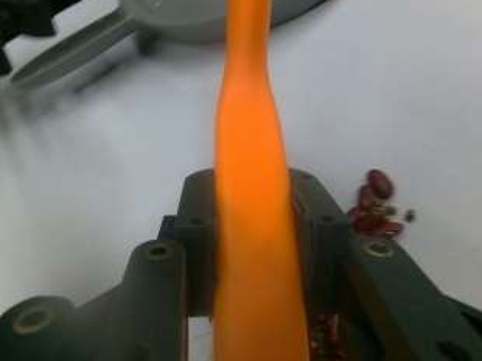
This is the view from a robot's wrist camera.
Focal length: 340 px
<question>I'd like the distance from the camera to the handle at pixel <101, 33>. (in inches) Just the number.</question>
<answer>10.3</answer>
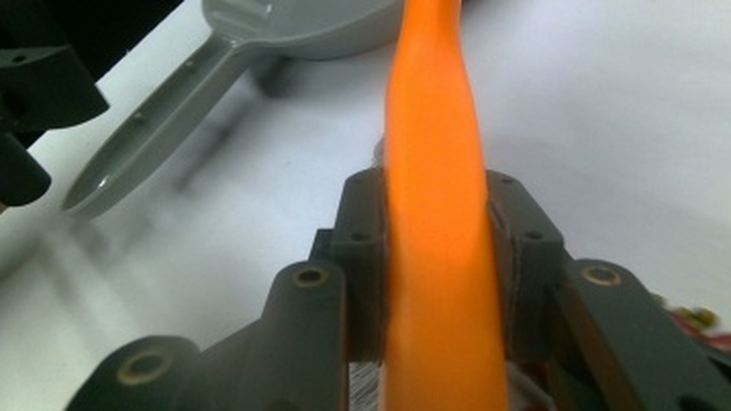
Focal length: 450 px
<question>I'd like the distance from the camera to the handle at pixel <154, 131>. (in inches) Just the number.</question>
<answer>7.6</answer>
